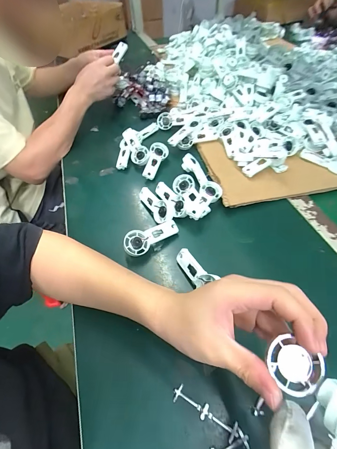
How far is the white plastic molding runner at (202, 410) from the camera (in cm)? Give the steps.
Endpoints: (174, 389), (237, 438)
Actual span ≈ 8.5 cm
Span in the image = sqrt((237 - 174)^2 + (438 - 389)^2) = 80 px
Focal length ≈ 240 px
Distance = focal length * actual span / span in the image = 240 * 8.5 / 80 = 25.5 cm
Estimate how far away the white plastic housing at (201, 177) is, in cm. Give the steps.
Endpoints: (182, 158), (218, 199)
Actual span ≈ 10.6 cm
Span in the image = sqrt((218 - 182)^2 + (199 - 158)^2) = 55 px
Distance = focal length * actual span / span in the image = 240 * 10.6 / 55 = 46.3 cm
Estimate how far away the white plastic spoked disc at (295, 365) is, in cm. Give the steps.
Endpoints: (268, 347), (321, 382)
Actual span ≈ 4.5 cm
Span in the image = sqrt((321 - 268)^2 + (382 - 347)^2) = 64 px
Distance = focal length * actual span / span in the image = 240 * 4.5 / 64 = 16.9 cm
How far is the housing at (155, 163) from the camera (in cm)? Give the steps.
Endpoints: (161, 143), (150, 180)
Actual span ≈ 8.3 cm
Span in the image = sqrt((161 - 150)^2 + (180 - 143)^2) = 39 px
Distance = focal length * actual span / span in the image = 240 * 8.3 / 39 = 51.1 cm
